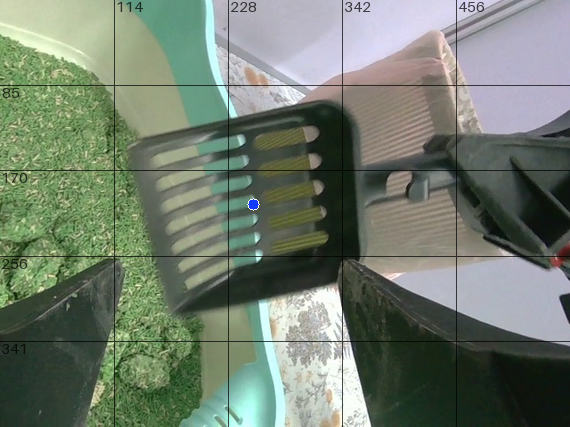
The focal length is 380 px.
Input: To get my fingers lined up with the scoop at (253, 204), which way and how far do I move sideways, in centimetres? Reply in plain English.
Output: The side-to-side move that centers the gripper on the scoop at (253, 204) is 1.1 centimetres right.
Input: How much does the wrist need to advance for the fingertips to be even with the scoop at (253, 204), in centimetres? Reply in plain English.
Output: Along the gripper's pointing direction, the scoop at (253, 204) lies ahead of the fingertips by 6.0 centimetres.
